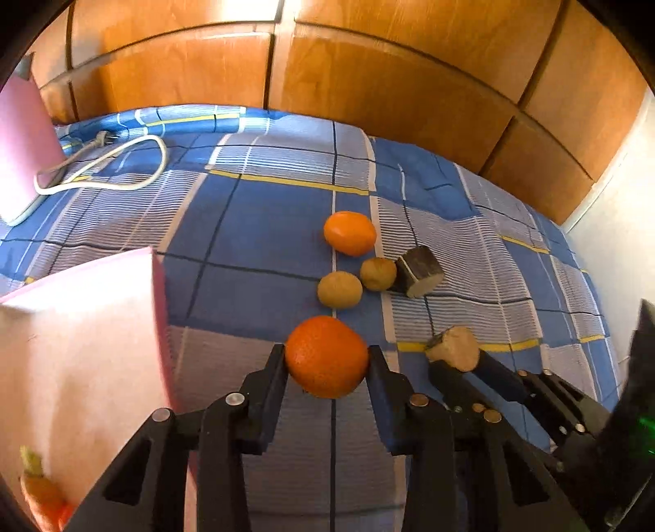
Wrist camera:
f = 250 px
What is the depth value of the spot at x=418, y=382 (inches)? Roughly 6.0 inches.
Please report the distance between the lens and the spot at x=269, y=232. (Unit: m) Roughly 0.193 meters.
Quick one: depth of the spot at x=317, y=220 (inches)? Roughly 8.3 inches.
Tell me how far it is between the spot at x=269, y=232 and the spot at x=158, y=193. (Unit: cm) Roughly 12.3 centimeters.
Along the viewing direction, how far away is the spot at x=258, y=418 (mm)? Roughly 70 millimeters.
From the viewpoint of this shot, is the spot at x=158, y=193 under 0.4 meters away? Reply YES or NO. YES.
